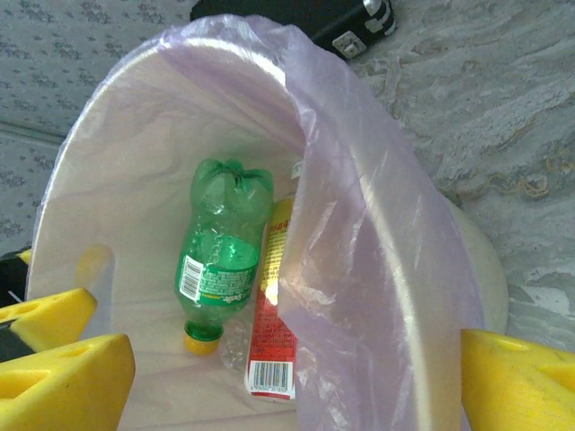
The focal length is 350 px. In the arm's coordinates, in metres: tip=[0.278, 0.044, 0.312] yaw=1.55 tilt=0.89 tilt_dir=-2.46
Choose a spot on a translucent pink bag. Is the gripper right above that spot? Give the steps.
Translucent pink bag: pixel (190, 117)
Going straight down, the gripper lands at: (492, 298)
Error right in the picture ≈ -0.106 m
Error up in the picture ≈ 0.116 m
Picture right, in the arm's axes = (cos(yaw), sin(yaw)) = (cos(1.55), sin(1.55)) = (0.021, 1.000)
Picture up, in the arm's axes = (-sin(yaw), cos(yaw)) = (-1.000, 0.021)
Move = error right × picture right + error up × picture up = -0.106 × (0.021, 1.000) + 0.116 × (-1.000, 0.021) = (-0.118, -0.104) m
Goal = tip + move = (0.278, 0.044) + (-0.118, -0.104) = (0.160, -0.060) m
Distance to move = √((-0.118)² + (-0.104)²) = 0.157 m
Lined up (within 0.02 m)? 0.157 ≥ 0.02, so no
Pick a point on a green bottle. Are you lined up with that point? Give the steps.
Green bottle: pixel (230, 197)
Going straight down, the gripper lands at: (492, 298)
Error right in the picture ≈ -0.120 m
Error up in the picture ≈ 0.077 m
Picture right, in the arm's axes = (cos(yaw), sin(yaw)) = (cos(1.55), sin(1.55)) = (0.021, 1.000)
Picture up, in the arm's axes = (-sin(yaw), cos(yaw)) = (-1.000, 0.021)
Move = error right × picture right + error up × picture up = -0.120 × (0.021, 1.000) + 0.077 × (-1.000, 0.021) = (-0.080, -0.118) m
Goal = tip + move = (0.278, 0.044) + (-0.080, -0.118) = (0.198, -0.074) m
Distance to move = √((-0.080)² + (-0.118)²) = 0.143 m
Lined up (within 0.02 m)? 0.143 ≥ 0.02, so no
